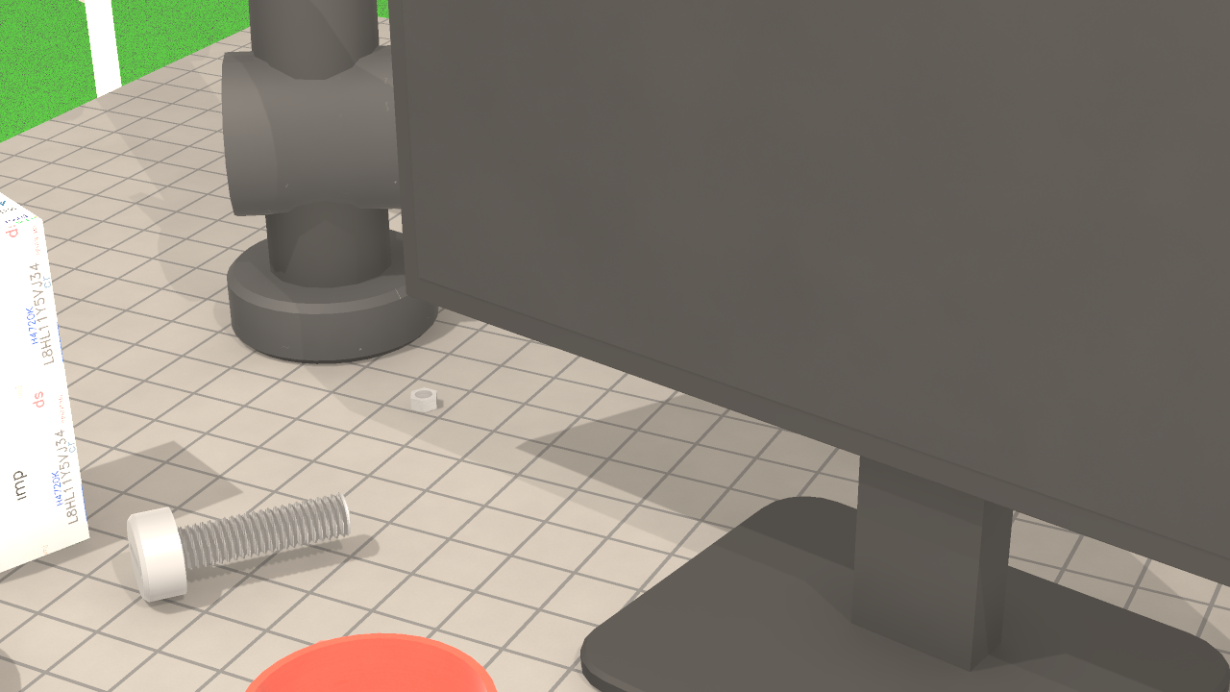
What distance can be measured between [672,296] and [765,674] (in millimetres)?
154

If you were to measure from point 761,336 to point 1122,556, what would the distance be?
0.709ft

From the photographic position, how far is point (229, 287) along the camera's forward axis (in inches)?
42.23

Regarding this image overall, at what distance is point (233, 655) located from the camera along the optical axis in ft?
2.698

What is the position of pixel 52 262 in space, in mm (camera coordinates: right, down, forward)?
(-330, -49, 1178)

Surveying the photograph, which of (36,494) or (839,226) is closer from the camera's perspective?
(839,226)

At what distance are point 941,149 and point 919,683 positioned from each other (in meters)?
0.217

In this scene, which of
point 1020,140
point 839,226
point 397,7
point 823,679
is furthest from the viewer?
point 397,7

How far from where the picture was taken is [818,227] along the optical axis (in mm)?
746

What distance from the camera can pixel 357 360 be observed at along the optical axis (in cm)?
106.0

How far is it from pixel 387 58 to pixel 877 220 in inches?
15.08

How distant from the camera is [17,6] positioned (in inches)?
172.45

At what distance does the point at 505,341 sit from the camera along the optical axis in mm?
1079

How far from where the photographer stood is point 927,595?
790 millimetres

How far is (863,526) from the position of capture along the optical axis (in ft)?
2.619

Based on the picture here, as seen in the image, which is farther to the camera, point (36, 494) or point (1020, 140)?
point (36, 494)

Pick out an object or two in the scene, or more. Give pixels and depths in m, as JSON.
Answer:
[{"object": "bolt", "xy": [224, 539], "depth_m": 0.857}]

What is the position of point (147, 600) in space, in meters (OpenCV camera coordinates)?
(-0.198, 0.108, 0.850)
